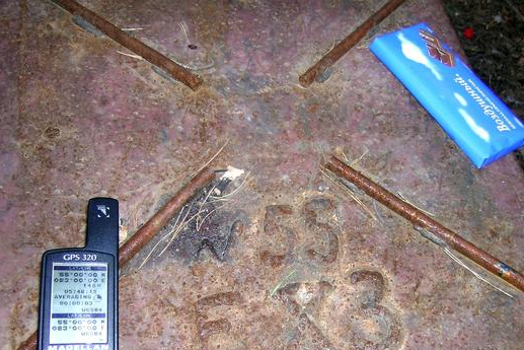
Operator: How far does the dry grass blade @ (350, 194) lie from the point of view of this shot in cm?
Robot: around 72.3 cm
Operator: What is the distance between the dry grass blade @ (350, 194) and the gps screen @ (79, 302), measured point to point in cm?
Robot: around 23.4 cm
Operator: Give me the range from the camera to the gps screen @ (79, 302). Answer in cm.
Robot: around 63.6 cm
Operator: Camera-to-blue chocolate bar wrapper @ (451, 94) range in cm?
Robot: around 75.7 cm
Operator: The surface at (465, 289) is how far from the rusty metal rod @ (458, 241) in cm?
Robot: around 3.9 cm
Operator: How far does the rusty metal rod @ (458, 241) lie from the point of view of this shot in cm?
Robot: around 70.8 cm
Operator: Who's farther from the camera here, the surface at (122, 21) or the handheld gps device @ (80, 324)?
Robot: the surface at (122, 21)
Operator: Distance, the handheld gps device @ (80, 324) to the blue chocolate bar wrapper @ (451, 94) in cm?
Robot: around 36.4 cm
